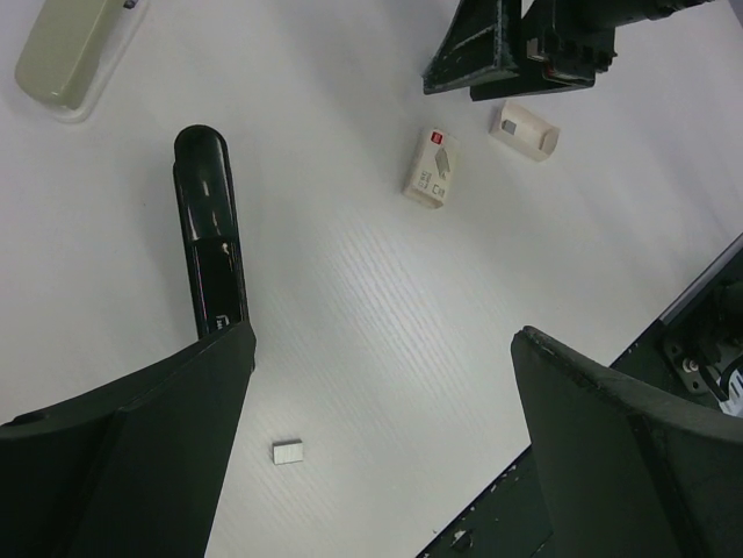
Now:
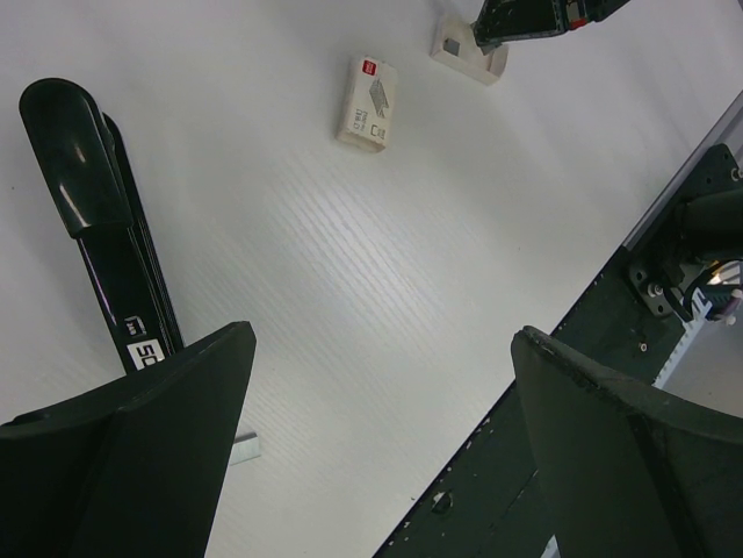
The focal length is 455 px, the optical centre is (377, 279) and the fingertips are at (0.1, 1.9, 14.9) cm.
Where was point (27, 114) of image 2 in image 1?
[178, 149]
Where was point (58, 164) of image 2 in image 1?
[188, 187]
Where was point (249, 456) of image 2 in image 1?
[292, 459]
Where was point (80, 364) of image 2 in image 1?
[167, 352]
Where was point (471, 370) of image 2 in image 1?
[502, 416]
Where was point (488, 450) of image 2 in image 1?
[511, 497]
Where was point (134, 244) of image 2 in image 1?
[233, 256]
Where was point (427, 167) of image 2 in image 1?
[478, 227]
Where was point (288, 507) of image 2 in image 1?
[319, 515]
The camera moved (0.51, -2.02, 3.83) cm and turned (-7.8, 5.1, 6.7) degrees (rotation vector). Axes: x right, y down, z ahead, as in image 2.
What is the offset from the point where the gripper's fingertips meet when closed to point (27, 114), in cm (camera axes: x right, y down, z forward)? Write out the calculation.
In image 1: (178, 149)
Lens distortion: small
Without the rotation = (178, 149) rotated by (7.8, -5.1, -6.7) degrees = (97, 100)
Shift in x = 97 − 27 = 70 px
Pixels from centre = 97 − 377 = -280 px
Depth = (focal length × move right − pixels from centre × move ahead) ÷ shift = (455 × 0.51 − (-280) × 3.83) ÷ 70 = (232.05 − (-1072.4)) ÷ 70 = 1304.45 ÷ 70 = 18.6 cm
Right of the camera ≈ -14.5 cm
Down from the camera ≈ -6.8 cm
From the fingertips = (right, down, depth) − fingertips = (-14.5, -6.8, 18.6) − (0.1, 1.9, 14.9) = (-14.6, -8.7, 3.7) cm
Between the fingers? no
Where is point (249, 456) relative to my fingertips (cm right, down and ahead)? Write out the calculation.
In image 1: (292, 459)
Lens distortion: small
Without the rotation = (292, 459) rotated by (7.8, -5.1, -6.7) degrees = (272, 404)
Shift in y = 404 − 456 = -52 px
Pixels from centre = 404 − 279 = 125 px
Depth = (focal length × move down − pixels from centre × move ahead) ÷ shift = (455 × (-2.02) − 125 × 3.83) ÷ (-52) = (-919.1 − 478.75) ÷ (-52) = -1397.85 ÷ (-52) = 26.9 cm
Right of the camera = (x − centre x) × depth ÷ focal length = (249 − 377) × 26.9 ÷ 455 = -7.6 cm
Down from the camera = (y − centre y) × depth ÷ focal length = (456 − 279) × 26.9 ÷ 455 = 10.5 cm
From the fingertips = (right, down, depth) − fingertips = (-7.6, 10.5, 26.9) − (0.1, 1.9, 14.9) = (-7.7, 8.6, 12.0) cm
Between the fingers? no
